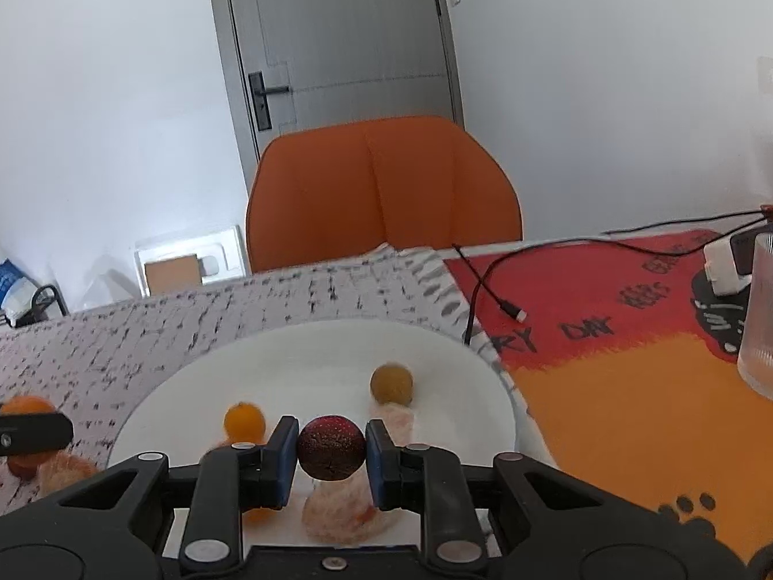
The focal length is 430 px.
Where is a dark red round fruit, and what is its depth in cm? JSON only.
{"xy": [331, 447], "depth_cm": 11.8}
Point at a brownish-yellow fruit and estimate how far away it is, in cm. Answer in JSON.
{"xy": [391, 384], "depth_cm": 24.3}
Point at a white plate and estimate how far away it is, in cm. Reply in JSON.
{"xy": [322, 354], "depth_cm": 28.4}
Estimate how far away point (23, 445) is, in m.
0.136
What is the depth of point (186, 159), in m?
1.570
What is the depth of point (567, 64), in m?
0.771
